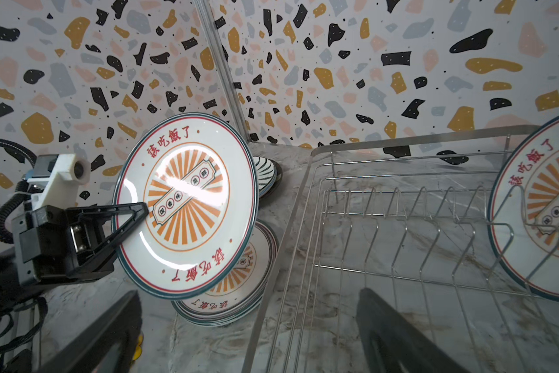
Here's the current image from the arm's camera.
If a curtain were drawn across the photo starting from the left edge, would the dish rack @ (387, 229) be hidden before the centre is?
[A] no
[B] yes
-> [A]
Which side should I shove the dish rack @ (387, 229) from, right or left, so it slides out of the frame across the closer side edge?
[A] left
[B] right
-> [A]
